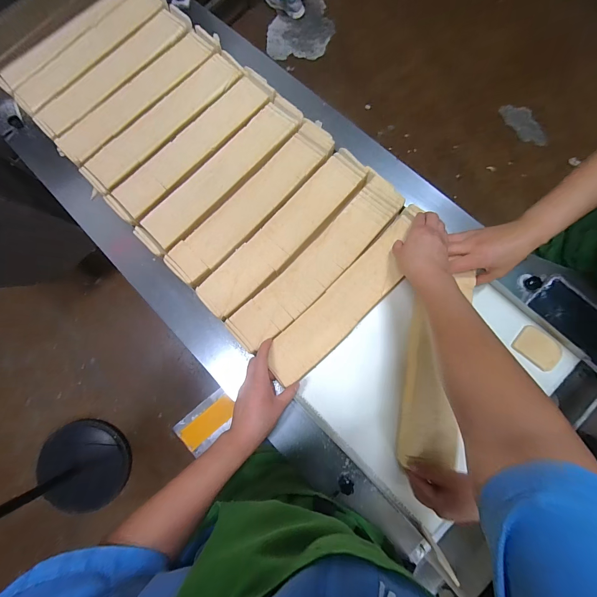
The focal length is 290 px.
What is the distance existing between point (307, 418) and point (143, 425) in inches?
49.60

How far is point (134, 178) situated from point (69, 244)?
1040 millimetres

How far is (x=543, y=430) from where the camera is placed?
9.60 inches

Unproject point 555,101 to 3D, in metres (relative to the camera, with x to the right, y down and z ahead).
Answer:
(1.368, -1.050, 1.570)

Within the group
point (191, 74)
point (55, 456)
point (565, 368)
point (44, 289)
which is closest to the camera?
point (565, 368)

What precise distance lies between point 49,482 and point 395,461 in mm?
1438

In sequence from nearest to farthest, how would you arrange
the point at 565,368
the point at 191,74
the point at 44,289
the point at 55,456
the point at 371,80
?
the point at 565,368 → the point at 191,74 → the point at 55,456 → the point at 44,289 → the point at 371,80

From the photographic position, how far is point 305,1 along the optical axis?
163.7 centimetres

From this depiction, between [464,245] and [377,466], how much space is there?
391 millimetres

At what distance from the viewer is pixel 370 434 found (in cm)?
50.9

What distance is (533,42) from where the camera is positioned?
154.5 centimetres

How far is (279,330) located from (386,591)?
0.343m

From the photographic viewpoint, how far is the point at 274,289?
1.672 ft

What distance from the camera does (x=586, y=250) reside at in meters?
0.541

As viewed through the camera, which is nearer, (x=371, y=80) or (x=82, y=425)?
(x=82, y=425)

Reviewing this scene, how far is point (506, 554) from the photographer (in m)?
0.203

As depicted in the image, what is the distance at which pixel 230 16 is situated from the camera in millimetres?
1632

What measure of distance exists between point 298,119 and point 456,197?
5.163ft

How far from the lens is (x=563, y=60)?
1.499m

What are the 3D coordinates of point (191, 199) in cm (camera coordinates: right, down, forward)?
(-20.0, -18.5, 55.2)

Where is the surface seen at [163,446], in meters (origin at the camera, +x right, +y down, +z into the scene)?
(-0.651, 0.716, 1.422)

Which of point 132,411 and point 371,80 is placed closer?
point 132,411

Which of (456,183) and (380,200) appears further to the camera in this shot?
(456,183)
